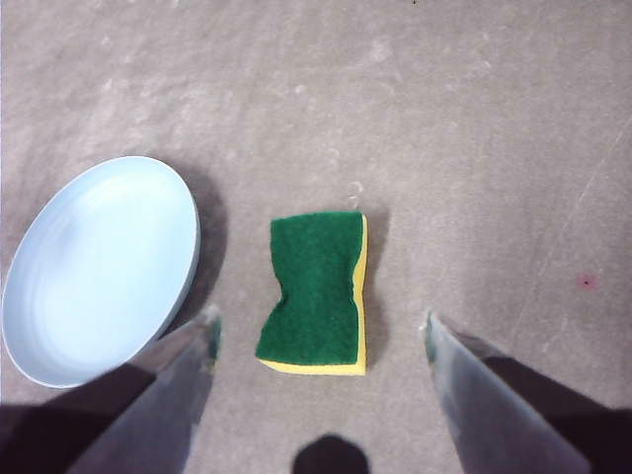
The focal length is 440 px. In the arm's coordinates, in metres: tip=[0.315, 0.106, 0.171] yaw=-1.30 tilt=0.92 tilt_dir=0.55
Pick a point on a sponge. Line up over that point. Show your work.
Sponge: pixel (312, 333)
Where the gripper would land: (410, 403)
Offset right in the picture: about -0.048 m
Offset up in the picture: about 0.035 m
Picture right, in the arm's axes = (cos(yaw), sin(yaw)) = (cos(-1.30), sin(-1.30)) = (0.267, -0.964)
Picture up, in the arm's axes = (-sin(yaw), cos(yaw)) = (0.964, 0.267)
Move = offset right * picture right + offset up * picture up = -0.048 * (0.267, -0.964) + 0.035 * (0.964, 0.267) = (0.021, 0.056) m
Target = tip + move = (0.315, 0.106) + (0.021, 0.056) = (0.336, 0.162) m
Length of the move = sqrt(0.021^2 + 0.056^2) = 0.060 m
Lined up already (within 0.02 m)? 0.060 >= 0.02, so no
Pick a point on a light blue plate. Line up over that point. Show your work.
Light blue plate: pixel (102, 271)
Where the gripper would land: (410, 403)
Offset right in the picture: about -0.261 m
Offset up in the picture: about 0.119 m
Picture right, in the arm's axes = (cos(yaw), sin(yaw)) = (cos(-1.30), sin(-1.30)) = (0.267, -0.964)
Picture up, in the arm's axes = (-sin(yaw), cos(yaw)) = (0.964, 0.267)
Move = offset right * picture right + offset up * picture up = -0.261 * (0.267, -0.964) + 0.119 * (0.964, 0.267) = (0.045, 0.283) m
Target = tip + move = (0.315, 0.106) + (0.045, 0.283) = (0.360, 0.389) m
Length of the move = sqrt(0.045^2 + 0.283^2) = 0.287 m
Lined up already (within 0.02 m)? 0.287 >= 0.02, so no
